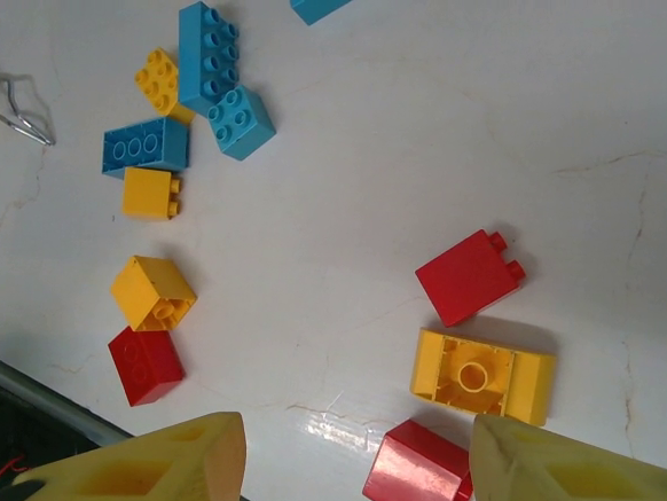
If this camera image were flipped horizontally once, which side of the red lego at pixel x=418, y=480 would the yellow brick at pixel x=156, y=79 be on: right or left?
A: left
B: right
B
Keeping the long blue brick at pixel x=208, y=51 visible while masking the red lego at pixel x=418, y=480, from which side of the image should a card slide in: right or left?
A: left
B: right
B
A rope from the camera is just long enough to reach the red lego at pixel x=418, y=480. Would it reach the yellow brick at pixel x=156, y=79 too?
A: yes
B: no
B
If you ran a tape measure from the lens to each object, which of the yellow brick at pixel x=156, y=79 or the red lego at pixel x=418, y=480 would give the larger reading?
A: the yellow brick
B: the red lego
A
To bring the yellow lego at pixel x=460, y=373 horizontally closer to the yellow brick at pixel x=156, y=79, is moving it rightward in the image the wrong way?
A: no
B: yes
B
If the photo is rotated 90 degrees clockwise, which ends up farther right: the red lego at pixel x=418, y=480 or the yellow lego at pixel x=460, y=373?
A: the red lego
B: the yellow lego
B
